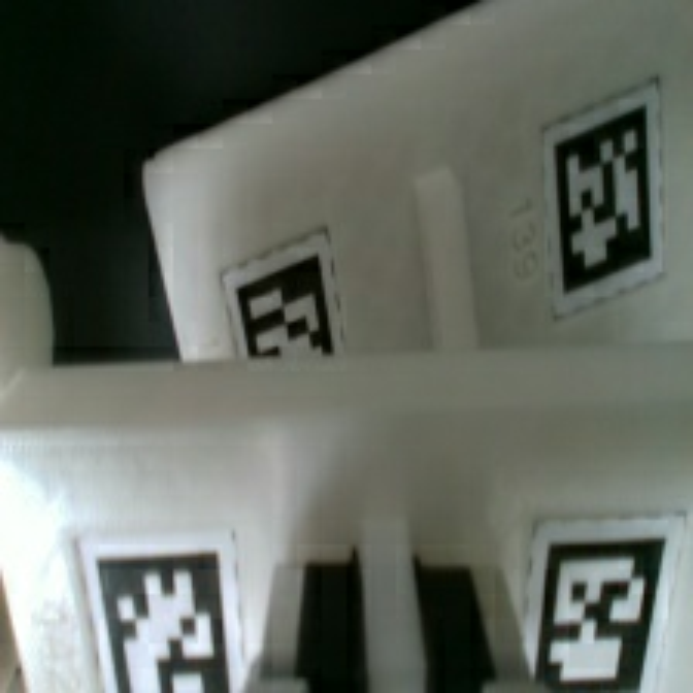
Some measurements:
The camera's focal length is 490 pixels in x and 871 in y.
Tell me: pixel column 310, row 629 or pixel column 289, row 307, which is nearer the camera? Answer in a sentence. The nearer to the camera, of pixel column 310, row 629 and pixel column 289, row 307, is pixel column 310, row 629.
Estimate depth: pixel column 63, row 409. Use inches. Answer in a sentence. The photo places pixel column 63, row 409 at a depth of 2.9 in.
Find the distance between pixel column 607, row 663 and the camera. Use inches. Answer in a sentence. The z-distance from the camera to pixel column 607, row 663 is 3.2 in.
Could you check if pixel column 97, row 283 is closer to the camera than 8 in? Yes.
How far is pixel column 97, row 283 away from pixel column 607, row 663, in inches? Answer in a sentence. Going straight from pixel column 97, row 283 to pixel column 607, row 663 covers 4.8 in.
